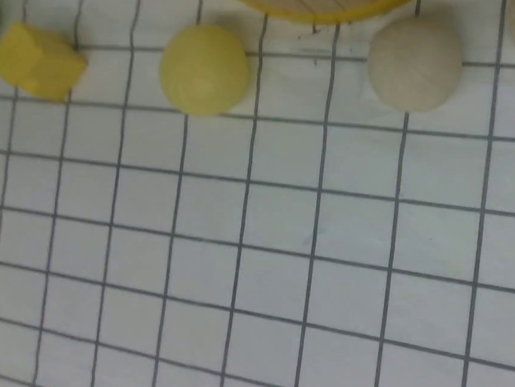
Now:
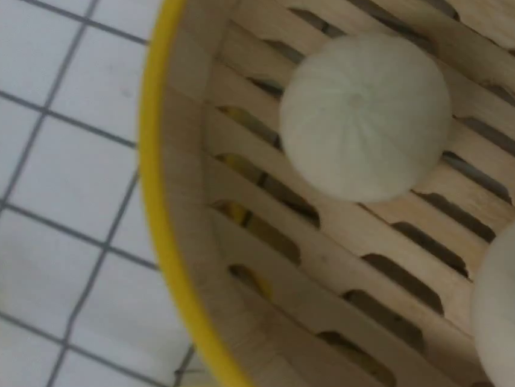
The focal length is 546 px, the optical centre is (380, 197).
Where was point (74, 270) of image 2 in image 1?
[123, 13]
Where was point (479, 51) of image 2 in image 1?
out of view
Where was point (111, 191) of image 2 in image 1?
out of view
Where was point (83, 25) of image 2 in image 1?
out of view
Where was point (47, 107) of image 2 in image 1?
out of view
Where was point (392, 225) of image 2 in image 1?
out of view
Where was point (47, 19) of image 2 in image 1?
out of view
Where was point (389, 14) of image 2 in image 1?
out of view
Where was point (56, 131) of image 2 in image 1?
out of view
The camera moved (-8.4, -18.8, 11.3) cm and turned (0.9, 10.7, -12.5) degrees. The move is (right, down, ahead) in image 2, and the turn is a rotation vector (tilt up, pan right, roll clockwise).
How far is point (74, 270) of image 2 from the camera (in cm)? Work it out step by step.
Same point in image 1: (123, 13)
Lens distortion: small
Corrected for the turn = (123, 13) rotated by (-0.9, -10.7, 12.5) degrees = (40, -65)
Parallax in y = -65 - 270 = -335 px
Pixels from centre = -65 - 197 = -262 px
Depth = (focal length * move down - pixels from centre * move ahead) / parallax = (546 * (-18.8) - (-262) * 11.3) / (-335) = (-10264.8 - (-2960.6)) / (-335) = -7304.2 / (-335) = 21.8 cm
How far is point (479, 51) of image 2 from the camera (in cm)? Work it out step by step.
Same point in image 1: out of view, so can't triangulate
Depth by eye ≈ 18.0 cm
